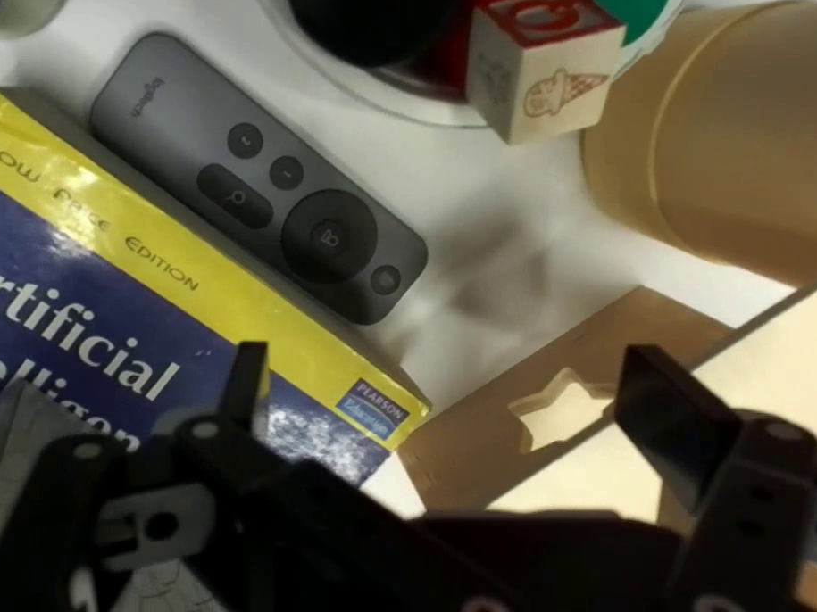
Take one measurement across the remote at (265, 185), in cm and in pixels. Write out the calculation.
True span ≈ 14.0 cm
Edge pixels: (114, 71), (407, 291)
Span in pixels = sqrt((407 - 114)^2 + (291 - 71)^2) = 366 px
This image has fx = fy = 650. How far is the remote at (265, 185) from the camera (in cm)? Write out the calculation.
Distance from the camera = focal length * true span / span in pixels = 650 * 14.0 / 366 = 24.9 cm
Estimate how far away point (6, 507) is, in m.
0.167
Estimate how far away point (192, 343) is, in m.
0.228
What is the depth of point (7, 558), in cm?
8.5
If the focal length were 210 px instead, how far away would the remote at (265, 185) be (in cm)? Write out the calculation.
Distance from the camera = focal length * true span / span in pixels = 210 * 14.0 / 366 = 8.0 cm
